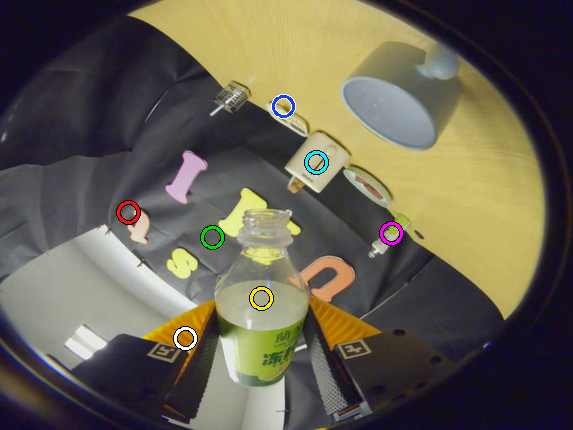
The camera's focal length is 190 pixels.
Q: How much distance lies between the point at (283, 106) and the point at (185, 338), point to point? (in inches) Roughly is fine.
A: The distance is about 27 in.
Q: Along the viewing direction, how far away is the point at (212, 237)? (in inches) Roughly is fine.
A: Depth: 39 in.
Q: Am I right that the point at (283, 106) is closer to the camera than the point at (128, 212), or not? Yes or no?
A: yes
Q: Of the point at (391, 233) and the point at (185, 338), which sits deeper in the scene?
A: It's the point at (391, 233).
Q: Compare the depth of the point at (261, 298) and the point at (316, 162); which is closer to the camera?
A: The point at (261, 298).
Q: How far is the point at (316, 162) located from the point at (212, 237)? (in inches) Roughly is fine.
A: About 30 in apart.
